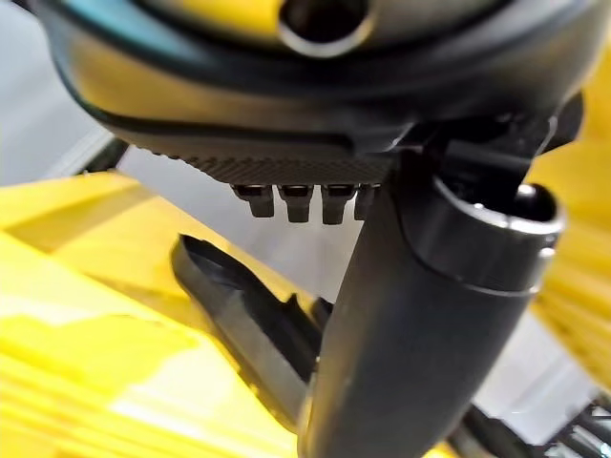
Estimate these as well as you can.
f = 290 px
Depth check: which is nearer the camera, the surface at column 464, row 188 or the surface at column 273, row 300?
The surface at column 464, row 188.
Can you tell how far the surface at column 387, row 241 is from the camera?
6.7 centimeters.
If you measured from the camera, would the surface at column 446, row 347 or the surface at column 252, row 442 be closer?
The surface at column 446, row 347.
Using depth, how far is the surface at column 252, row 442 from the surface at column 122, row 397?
10.0 centimeters.
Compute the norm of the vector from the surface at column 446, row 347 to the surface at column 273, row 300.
37.6 centimeters.
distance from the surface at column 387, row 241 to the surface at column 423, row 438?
6.2 centimeters.
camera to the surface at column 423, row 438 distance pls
8.5 centimeters.
